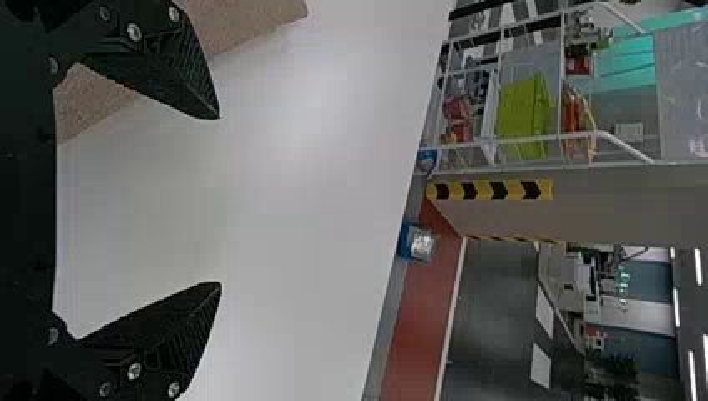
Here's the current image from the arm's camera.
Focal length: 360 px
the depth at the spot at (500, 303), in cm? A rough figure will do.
Close to 410 cm.
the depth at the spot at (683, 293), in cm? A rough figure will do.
Close to 884 cm.
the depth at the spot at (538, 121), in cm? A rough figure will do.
Close to 159 cm.
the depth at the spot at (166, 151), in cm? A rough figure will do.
Close to 31 cm.
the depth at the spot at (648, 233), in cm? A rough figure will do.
Close to 219 cm.
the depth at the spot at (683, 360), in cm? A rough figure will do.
Close to 899 cm.
